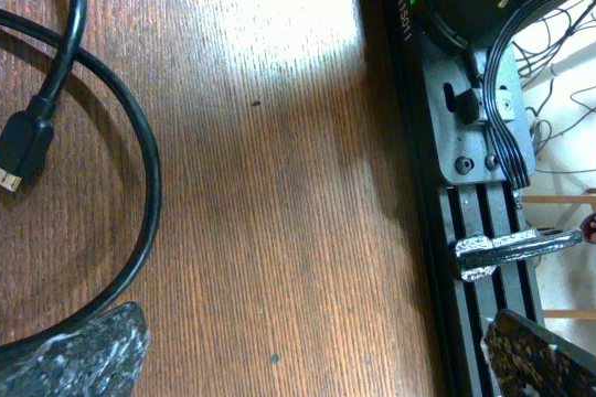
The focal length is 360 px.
Determine if the end effector, advanced 3.7 cm along its pointing direction, would still be short of the small USB plug at pixel column 17, row 159. Return a boolean. True
From the hand camera, give the small USB plug at pixel column 17, row 159's vertical offset from the gripper centerline. Use cm. Use a full sentence. The gripper's vertical error to the small USB plug at pixel column 17, row 159, expressed in its own frame, is 3 cm up.
Looking at the image, is the small USB plug at pixel column 17, row 159 situated on the gripper's left or right? Use a full sentence. The small USB plug at pixel column 17, row 159 lies to the gripper's left.
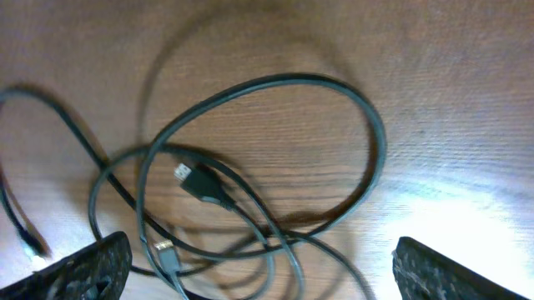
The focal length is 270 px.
Determine if the end effector, advanced 7 cm along its pointing direction, would still be short of the small USB plug at pixel column 201, row 182. Return a boolean. True
Looking at the image, is the small USB plug at pixel column 201, row 182 situated on the gripper's left or right? Use a full sentence. The small USB plug at pixel column 201, row 182 lies to the gripper's left.
